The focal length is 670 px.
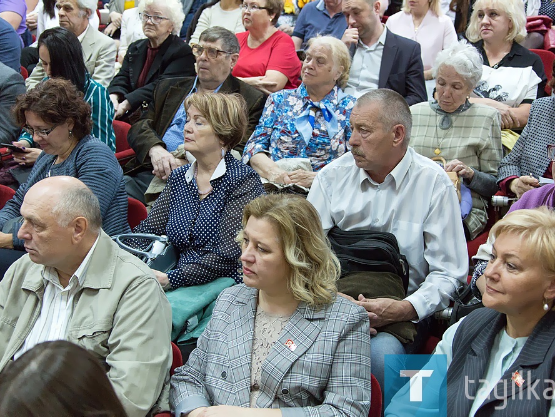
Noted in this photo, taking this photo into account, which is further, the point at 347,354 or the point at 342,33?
the point at 342,33

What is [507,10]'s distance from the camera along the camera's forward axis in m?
4.06

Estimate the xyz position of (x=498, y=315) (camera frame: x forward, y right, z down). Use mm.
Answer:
(1969, 650, 315)

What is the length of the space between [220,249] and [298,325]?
0.80 metres

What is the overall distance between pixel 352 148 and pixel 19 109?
158 cm

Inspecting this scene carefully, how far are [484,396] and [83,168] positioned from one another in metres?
2.11

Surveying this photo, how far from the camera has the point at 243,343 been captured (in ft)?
6.95

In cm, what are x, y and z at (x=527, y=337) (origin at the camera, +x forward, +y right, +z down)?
(186, 70, 36)

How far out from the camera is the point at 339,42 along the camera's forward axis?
3816 millimetres

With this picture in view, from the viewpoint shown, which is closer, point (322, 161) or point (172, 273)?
point (172, 273)

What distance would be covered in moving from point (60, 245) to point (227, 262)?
0.77m

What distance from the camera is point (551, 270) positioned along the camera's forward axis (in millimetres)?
1811

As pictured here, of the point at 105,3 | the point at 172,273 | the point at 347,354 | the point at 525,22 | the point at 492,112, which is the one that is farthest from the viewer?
the point at 105,3

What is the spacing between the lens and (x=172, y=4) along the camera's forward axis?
4.83 meters

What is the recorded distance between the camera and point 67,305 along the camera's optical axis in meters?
2.22

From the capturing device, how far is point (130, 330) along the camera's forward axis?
81.9 inches

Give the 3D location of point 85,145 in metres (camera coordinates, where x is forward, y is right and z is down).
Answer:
(3.25, -0.92, -0.30)

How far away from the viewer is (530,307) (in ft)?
6.09

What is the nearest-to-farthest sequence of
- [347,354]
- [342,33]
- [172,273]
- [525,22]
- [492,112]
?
[347,354] → [172,273] → [492,112] → [525,22] → [342,33]

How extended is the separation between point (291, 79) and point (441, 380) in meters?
3.04

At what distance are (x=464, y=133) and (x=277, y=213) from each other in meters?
1.71

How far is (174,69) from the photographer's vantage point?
4742 mm
